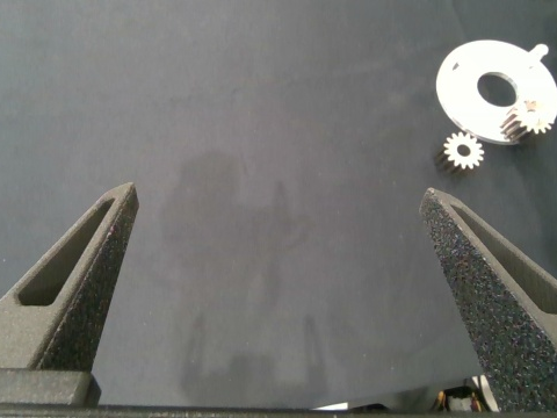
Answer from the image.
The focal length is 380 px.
Is the spot at pixel (516, 338) less than 110 millimeters from the camera?
yes
Quick one: depth of the spot at pixel (541, 37)?
~505 millimeters
How far does the spot at pixel (541, 37) sit from the spot at pixel (167, 131)?
~486 millimeters
What distance is the spot at pixel (167, 131) from the camera at?
~419 millimeters
Let me know the depth of the spot at pixel (335, 323).
~373 millimeters
Can you tell how far the spot at pixel (273, 206) is from the camera?
~404 millimeters
The spot at pixel (305, 191) closer than 900 millimeters to the lens?
yes
What's the distance to the spot at pixel (341, 353) from the camera position?
~365 millimeters
